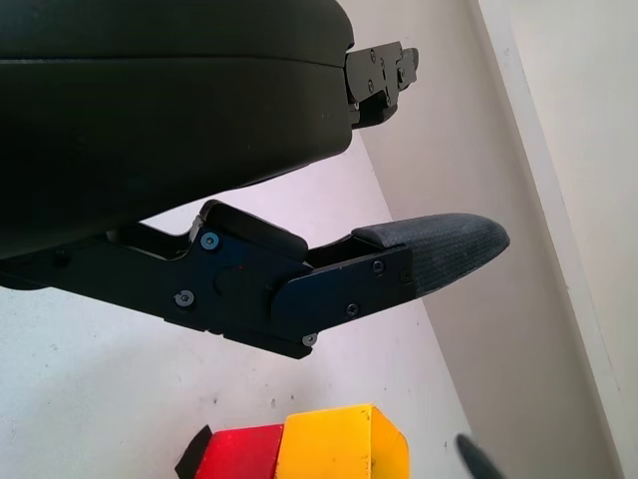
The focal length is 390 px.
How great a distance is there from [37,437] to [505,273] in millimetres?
700

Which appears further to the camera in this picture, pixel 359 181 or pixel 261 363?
pixel 359 181

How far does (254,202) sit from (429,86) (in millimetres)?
437

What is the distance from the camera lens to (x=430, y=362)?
2.132 ft

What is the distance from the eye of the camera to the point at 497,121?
630 millimetres

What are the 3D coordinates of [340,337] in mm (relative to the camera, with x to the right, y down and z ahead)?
(23, 104, 400)

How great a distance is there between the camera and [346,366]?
0.393 m

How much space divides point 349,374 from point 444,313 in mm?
411

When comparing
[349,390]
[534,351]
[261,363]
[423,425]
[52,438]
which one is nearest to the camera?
[52,438]

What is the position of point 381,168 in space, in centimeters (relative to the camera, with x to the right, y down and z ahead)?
(11.3, -12.2, 70.6)

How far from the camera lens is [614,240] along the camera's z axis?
0.652m

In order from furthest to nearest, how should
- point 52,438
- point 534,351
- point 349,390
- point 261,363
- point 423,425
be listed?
point 534,351 > point 423,425 > point 349,390 > point 261,363 > point 52,438

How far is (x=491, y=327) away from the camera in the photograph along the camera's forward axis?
0.728 meters

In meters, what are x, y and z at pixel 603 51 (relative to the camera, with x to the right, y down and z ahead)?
(0.426, -0.275, 0.579)

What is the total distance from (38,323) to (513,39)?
2.220 feet

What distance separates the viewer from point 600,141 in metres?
0.615

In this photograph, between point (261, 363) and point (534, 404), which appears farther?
point (534, 404)

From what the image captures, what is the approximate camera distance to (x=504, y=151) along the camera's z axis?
640mm

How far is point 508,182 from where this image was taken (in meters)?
0.651

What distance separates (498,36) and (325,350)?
53.8 cm

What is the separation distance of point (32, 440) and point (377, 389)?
352mm

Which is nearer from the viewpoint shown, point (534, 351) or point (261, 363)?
point (261, 363)

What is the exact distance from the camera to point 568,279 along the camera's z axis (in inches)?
25.91
